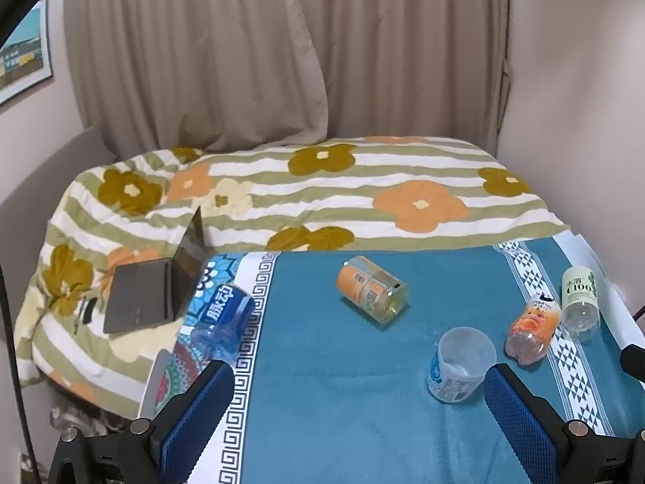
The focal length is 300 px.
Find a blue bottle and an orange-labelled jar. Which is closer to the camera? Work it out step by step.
Blue bottle: at (223, 316), depth ≈ 32.5 cm
Orange-labelled jar: at (373, 288), depth ≈ 35.8 cm
Compare the depths: 32.5 < 35.8
Closer: blue bottle
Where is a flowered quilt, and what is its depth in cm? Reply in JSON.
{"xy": [363, 191], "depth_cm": 93.5}
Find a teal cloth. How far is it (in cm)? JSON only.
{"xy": [363, 418], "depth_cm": 30.1}
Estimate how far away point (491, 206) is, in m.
0.876
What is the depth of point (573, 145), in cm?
81.0
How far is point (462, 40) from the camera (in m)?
1.021
